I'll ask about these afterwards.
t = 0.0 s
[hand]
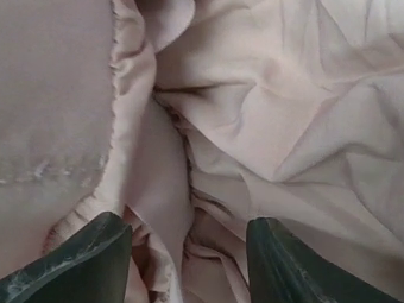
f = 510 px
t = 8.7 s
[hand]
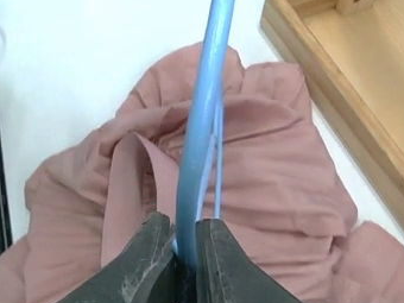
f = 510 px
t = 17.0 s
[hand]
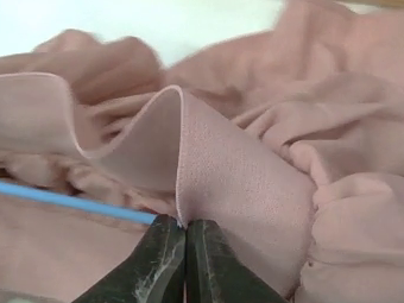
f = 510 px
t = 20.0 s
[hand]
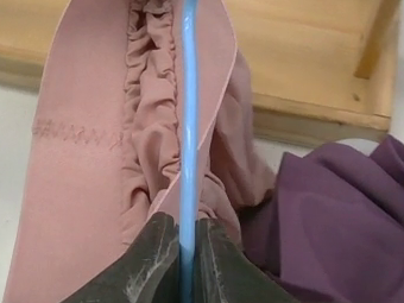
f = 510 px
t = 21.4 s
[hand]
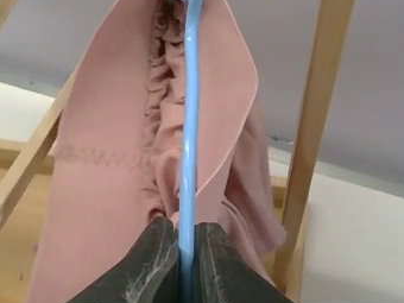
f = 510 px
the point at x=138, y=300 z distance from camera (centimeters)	8.4
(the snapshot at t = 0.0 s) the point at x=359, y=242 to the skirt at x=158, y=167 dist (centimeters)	6.4
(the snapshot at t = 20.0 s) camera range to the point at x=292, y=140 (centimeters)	50.9
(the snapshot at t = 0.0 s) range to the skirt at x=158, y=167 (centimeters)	16.2
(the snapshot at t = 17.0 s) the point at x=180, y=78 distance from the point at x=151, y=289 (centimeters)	30.4
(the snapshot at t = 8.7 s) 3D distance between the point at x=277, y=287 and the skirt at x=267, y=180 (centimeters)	32.6
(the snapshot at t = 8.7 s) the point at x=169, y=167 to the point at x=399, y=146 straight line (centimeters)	26.1
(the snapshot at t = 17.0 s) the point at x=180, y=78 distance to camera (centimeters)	38.3
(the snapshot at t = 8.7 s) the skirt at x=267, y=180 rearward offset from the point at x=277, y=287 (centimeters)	32.3
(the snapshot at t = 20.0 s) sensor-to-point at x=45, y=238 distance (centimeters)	20.2
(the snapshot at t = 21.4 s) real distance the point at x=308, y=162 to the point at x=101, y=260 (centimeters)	22.0
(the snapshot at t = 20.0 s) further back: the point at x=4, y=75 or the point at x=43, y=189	point at x=4, y=75
